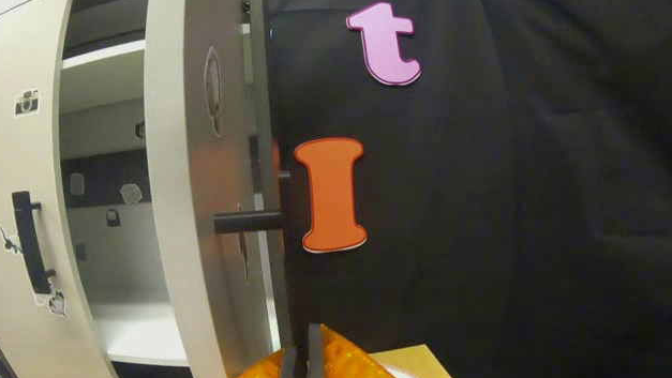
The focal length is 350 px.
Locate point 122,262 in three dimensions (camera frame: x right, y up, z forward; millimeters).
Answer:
(-277, -109, 376)

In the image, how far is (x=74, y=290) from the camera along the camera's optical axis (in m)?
0.166

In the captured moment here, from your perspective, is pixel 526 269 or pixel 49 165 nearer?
pixel 49 165

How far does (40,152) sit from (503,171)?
2.002 ft

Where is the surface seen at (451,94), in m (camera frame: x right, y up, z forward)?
(0.191, 0.173, 0.519)

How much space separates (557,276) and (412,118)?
1.253 ft

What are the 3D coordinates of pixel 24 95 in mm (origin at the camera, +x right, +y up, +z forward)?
(-208, 77, 153)

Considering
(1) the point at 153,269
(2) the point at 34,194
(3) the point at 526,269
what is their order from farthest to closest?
1. (3) the point at 526,269
2. (1) the point at 153,269
3. (2) the point at 34,194

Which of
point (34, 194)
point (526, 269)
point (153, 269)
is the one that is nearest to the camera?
point (34, 194)

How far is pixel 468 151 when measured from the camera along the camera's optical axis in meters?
0.530

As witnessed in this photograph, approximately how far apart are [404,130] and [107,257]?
471 mm

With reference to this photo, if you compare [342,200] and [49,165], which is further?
[342,200]

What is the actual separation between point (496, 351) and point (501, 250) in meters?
0.252

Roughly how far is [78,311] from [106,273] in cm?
25.0

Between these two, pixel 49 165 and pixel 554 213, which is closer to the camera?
pixel 49 165

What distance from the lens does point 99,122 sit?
1.155 ft

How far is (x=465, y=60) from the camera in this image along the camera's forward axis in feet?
1.705

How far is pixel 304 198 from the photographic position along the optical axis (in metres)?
0.480

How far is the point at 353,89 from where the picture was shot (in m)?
0.487

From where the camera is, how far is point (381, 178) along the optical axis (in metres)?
0.502

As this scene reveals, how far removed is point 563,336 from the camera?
44.2cm

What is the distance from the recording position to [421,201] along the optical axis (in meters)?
0.518

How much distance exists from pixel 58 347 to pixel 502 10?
0.793 meters
